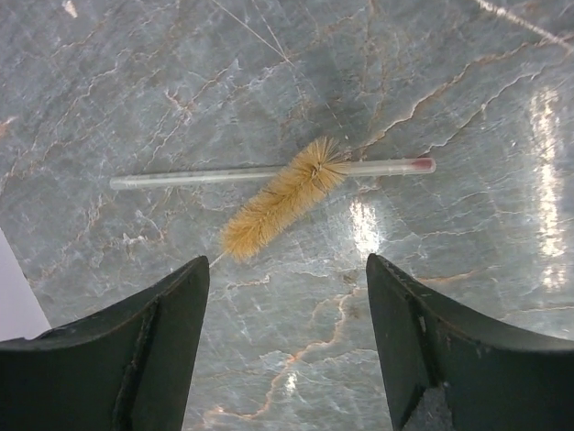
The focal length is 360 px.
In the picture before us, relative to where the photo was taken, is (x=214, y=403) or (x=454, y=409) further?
(x=214, y=403)

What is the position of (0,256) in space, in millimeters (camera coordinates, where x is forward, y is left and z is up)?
(318, 253, -36)

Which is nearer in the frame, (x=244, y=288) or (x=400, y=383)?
(x=400, y=383)

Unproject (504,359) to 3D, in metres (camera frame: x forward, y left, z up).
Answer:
(0.052, -0.032, -0.021)

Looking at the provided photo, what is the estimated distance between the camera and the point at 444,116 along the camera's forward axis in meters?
0.17

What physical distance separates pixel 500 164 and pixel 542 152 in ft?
0.06

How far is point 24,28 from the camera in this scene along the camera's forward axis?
0.23m

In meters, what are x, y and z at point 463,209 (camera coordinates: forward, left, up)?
(0.188, -0.094, 0.003)

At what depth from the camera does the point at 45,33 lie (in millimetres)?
223

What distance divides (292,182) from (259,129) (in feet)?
0.14

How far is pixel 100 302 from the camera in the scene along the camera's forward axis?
29.8cm

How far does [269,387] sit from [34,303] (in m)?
0.23

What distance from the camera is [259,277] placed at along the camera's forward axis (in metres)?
0.24

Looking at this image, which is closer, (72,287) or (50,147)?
(50,147)

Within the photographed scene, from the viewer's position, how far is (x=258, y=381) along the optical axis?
0.913 ft

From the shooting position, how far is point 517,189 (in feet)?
0.58

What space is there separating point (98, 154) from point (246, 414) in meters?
0.23

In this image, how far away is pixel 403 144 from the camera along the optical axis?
186 millimetres

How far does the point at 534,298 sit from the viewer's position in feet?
0.64

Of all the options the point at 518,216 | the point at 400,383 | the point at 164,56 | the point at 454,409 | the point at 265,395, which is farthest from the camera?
the point at 265,395

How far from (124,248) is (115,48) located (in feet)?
0.45

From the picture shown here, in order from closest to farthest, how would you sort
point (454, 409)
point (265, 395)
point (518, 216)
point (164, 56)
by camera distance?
1. point (454, 409)
2. point (518, 216)
3. point (164, 56)
4. point (265, 395)

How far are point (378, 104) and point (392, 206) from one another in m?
0.06
